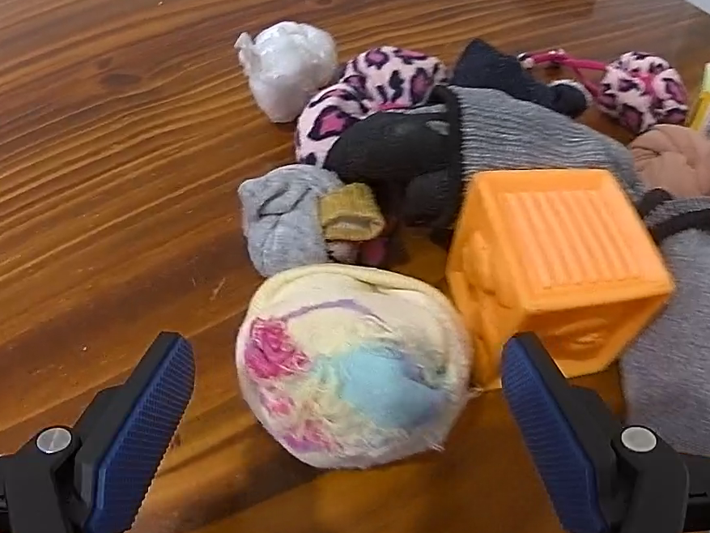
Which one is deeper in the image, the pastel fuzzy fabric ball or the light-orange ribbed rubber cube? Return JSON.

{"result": "light-orange ribbed rubber cube"}

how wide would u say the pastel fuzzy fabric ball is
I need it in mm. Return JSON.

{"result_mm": 62}

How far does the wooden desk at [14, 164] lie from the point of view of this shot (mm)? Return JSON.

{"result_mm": 227}

